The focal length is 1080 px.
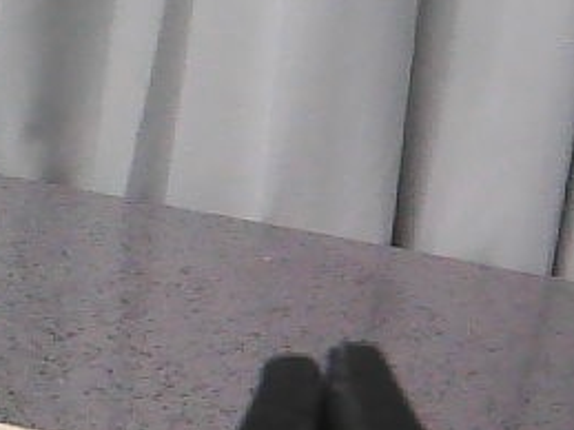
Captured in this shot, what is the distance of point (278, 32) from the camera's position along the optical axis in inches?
27.81

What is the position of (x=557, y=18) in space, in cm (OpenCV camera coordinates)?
(17.2, -12.4, 67.6)

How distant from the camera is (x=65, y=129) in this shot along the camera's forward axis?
75.5 centimetres

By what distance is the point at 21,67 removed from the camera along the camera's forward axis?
72.4cm

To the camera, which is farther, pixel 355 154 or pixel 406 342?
pixel 355 154

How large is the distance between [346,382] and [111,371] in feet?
1.385

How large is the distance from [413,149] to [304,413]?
2.133 ft

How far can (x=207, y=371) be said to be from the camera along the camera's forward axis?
529 mm

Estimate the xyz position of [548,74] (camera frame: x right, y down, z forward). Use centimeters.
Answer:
(16.9, -9.1, 68.9)

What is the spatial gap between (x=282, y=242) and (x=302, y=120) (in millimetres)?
82

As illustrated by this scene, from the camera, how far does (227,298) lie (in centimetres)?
61.4

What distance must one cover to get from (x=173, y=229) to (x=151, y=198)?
80 mm

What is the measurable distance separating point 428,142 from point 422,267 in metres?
0.088

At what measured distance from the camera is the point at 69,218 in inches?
27.12

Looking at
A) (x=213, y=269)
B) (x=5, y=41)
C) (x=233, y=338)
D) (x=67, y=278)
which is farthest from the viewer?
(x=5, y=41)

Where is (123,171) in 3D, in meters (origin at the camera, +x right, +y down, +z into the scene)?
(-0.114, -0.031, 0.764)

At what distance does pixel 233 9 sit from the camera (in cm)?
72.9

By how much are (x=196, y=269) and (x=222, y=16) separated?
18.9 centimetres

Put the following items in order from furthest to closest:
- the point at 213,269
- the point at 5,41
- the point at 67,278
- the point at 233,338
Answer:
the point at 5,41, the point at 213,269, the point at 67,278, the point at 233,338

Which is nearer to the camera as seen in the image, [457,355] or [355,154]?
[457,355]

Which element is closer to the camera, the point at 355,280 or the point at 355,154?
the point at 355,280

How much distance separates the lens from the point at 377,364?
0.364ft

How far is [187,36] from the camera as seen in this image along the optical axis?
742 mm
